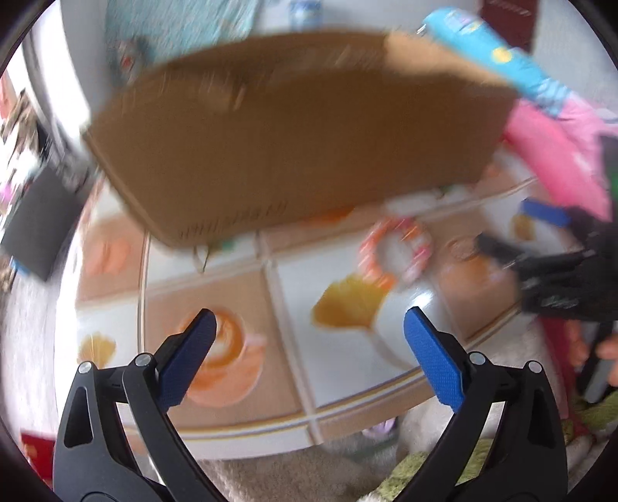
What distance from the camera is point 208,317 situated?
108 millimetres

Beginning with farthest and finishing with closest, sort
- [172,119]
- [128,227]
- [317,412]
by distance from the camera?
[128,227], [317,412], [172,119]

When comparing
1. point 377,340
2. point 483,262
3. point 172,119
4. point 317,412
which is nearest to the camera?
point 172,119

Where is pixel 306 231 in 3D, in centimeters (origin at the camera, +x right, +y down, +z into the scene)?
(-0.3, -1.1, 16.7)

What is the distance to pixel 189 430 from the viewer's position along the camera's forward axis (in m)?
0.092

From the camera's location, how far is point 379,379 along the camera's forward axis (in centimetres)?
11.1

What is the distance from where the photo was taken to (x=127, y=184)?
0.096 m

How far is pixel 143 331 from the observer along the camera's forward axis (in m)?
0.124

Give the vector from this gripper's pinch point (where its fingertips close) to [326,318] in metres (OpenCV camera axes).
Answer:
(0.009, 0.007, 0.002)

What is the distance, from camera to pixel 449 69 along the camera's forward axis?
0.090 metres

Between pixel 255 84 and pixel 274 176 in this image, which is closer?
pixel 255 84

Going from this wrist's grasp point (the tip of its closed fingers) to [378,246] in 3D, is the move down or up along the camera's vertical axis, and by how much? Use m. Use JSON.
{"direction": "up", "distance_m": 0.035}

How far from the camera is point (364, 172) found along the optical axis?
148 mm

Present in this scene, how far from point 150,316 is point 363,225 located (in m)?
0.165

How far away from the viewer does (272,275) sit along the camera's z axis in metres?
0.149

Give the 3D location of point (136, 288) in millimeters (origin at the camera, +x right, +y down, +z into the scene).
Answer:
(-131, 32, 141)

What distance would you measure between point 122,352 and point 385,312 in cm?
17.9

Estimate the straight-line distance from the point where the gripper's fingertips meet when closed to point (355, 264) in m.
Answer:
0.042

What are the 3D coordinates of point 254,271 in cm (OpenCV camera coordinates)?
(-3.7, 1.6, 15.0)

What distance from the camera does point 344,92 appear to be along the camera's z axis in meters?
0.096

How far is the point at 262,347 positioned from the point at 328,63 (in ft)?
0.483

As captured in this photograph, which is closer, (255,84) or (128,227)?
(255,84)

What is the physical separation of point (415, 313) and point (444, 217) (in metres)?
0.106

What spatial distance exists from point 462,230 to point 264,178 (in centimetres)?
15.5

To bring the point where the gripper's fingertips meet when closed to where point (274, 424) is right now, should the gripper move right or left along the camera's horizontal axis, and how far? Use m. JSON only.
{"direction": "left", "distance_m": 0.019}

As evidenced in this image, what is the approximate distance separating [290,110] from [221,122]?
0.032 meters

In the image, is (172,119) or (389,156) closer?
(172,119)
